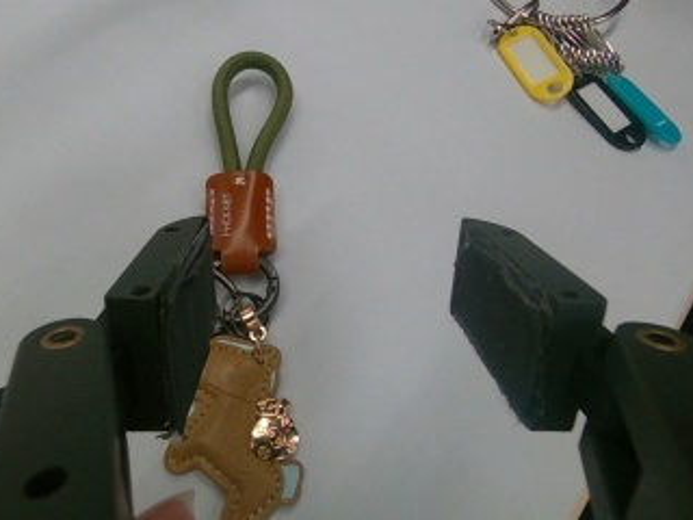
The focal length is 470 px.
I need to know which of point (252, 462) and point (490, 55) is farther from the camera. point (490, 55)
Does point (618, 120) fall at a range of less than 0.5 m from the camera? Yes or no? Yes.
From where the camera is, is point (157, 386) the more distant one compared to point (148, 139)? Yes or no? No.
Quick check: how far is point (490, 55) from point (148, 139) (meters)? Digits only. 0.180
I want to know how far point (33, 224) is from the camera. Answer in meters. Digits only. 0.162
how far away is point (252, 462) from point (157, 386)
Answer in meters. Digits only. 0.077
